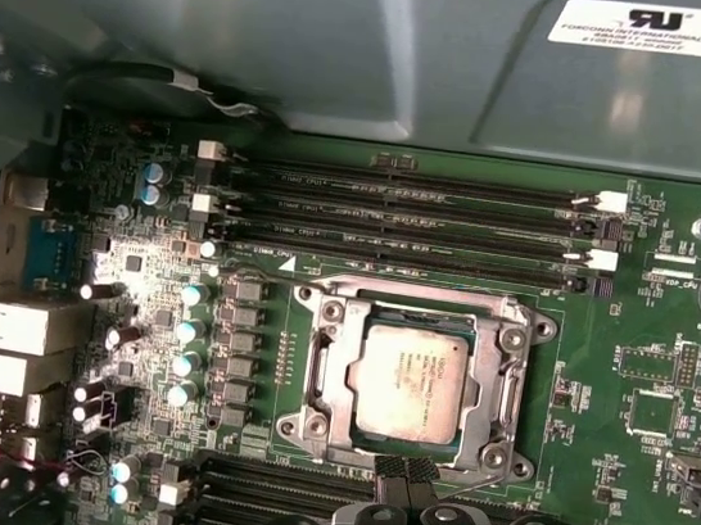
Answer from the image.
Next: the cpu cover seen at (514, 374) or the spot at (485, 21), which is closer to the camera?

the spot at (485, 21)

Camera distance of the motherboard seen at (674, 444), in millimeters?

188 mm

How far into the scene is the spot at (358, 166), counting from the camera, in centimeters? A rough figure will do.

20 cm

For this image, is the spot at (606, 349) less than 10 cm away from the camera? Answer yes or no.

no

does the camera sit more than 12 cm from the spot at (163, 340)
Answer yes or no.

yes

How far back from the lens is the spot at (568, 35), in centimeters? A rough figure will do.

9 cm

